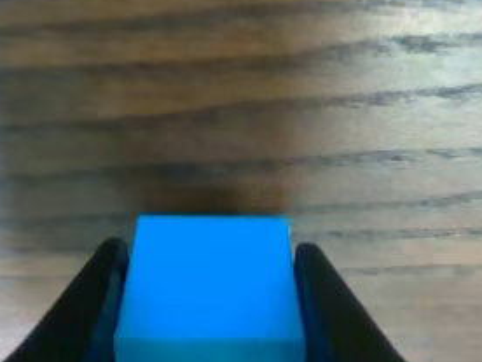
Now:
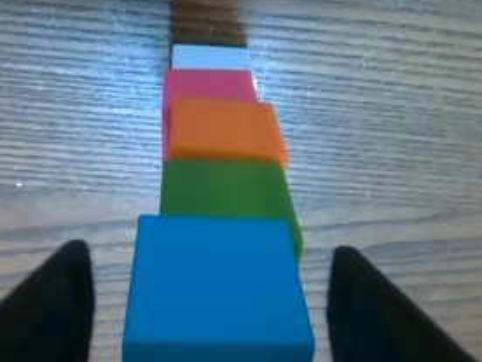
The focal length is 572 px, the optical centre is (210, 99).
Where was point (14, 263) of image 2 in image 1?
out of view
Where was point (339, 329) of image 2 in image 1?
on the gripper
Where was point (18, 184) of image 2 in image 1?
out of view
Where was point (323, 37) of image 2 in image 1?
out of view
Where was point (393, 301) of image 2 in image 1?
on the gripper
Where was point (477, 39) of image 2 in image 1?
out of view
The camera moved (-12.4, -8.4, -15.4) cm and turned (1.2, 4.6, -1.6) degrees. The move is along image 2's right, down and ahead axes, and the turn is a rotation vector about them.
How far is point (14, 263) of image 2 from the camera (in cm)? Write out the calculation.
In image 1: out of view, so can't triangulate
Depth ~ 23.2 cm
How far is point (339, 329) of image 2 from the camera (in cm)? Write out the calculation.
In image 1: it moves with the camera, so can't triangulate
Depth ~ 8.5 cm
